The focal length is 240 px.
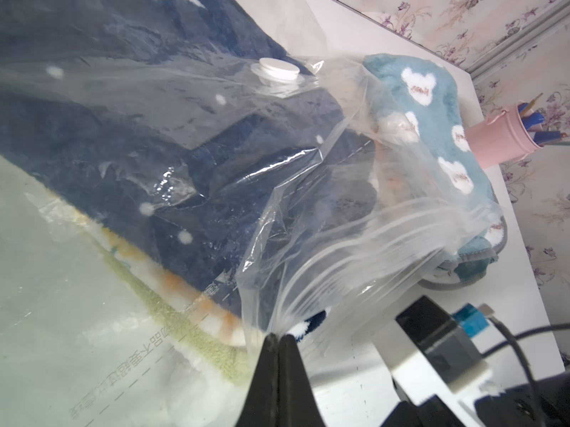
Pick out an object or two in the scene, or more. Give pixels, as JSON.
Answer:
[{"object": "blanket", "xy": [128, 129]}]

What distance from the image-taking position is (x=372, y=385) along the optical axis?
29.7 cm

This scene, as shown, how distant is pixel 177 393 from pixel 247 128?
218mm

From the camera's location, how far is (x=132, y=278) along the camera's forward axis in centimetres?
20.9

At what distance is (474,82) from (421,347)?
2.913 feet

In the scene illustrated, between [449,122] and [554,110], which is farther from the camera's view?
[554,110]

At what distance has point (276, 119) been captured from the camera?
0.689ft

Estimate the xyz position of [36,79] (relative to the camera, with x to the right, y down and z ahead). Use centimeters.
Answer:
(-14.8, -7.5, 13.9)

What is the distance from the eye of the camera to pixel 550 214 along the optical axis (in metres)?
0.590

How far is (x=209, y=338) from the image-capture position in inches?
7.93

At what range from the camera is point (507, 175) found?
2.176ft

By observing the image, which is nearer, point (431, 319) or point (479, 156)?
point (431, 319)

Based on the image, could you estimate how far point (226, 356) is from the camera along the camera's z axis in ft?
0.690

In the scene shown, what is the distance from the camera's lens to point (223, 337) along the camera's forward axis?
0.647 feet

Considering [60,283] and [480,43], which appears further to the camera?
[480,43]

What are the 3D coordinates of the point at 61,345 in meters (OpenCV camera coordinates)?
(-0.171, 0.095, 0.181)

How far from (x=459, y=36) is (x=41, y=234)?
892 mm

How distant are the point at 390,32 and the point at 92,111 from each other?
62.8cm
